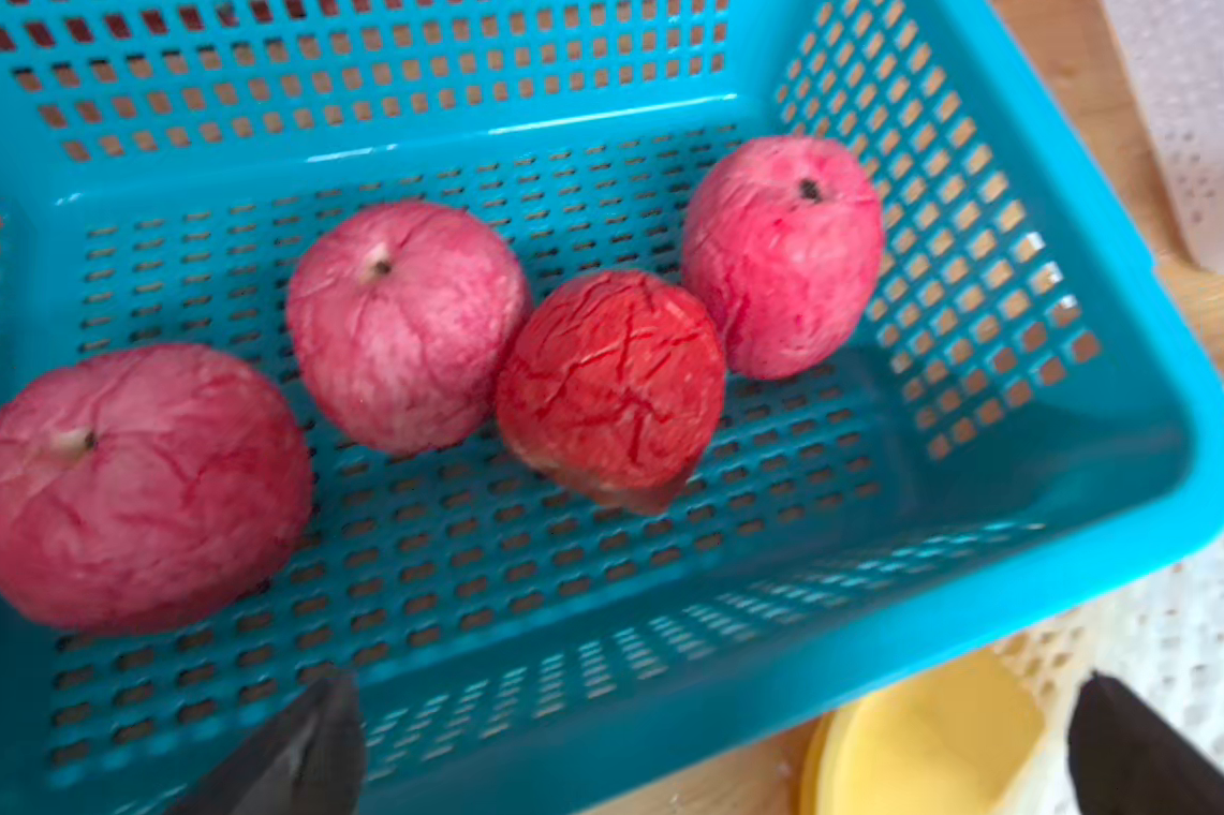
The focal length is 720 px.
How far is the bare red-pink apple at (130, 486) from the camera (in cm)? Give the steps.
Physical span ≈ 6.7 cm
Edges: (90, 359), (175, 628)
Span in the image = √((175 - 90)² + (628 - 359)²) = 282 px
Depth = focal length × physical span / span in the image = 720 × 6.7 / 282 = 17.1 cm
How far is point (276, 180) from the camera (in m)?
0.281
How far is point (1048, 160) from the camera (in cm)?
20.7
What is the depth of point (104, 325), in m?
0.248
